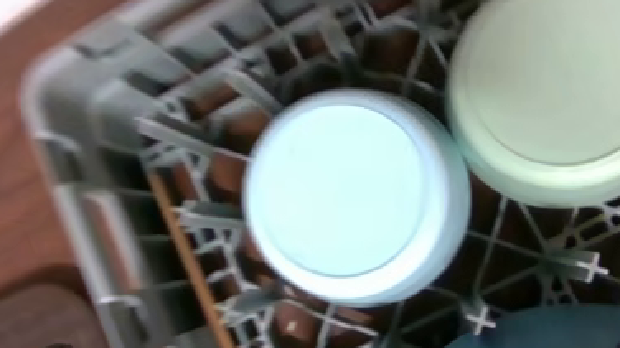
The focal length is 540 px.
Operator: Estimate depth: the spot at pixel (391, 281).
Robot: 23.9 centimeters.
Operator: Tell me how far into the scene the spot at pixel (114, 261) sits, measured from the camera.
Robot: It's about 28.6 centimeters away.
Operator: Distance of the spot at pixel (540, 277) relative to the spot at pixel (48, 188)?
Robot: Just about 34.1 centimeters.
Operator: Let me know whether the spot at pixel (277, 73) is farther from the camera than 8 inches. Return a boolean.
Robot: true
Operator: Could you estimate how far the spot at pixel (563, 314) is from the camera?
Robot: Depth: 23.5 centimeters.
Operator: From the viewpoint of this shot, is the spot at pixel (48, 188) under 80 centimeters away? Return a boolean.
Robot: true
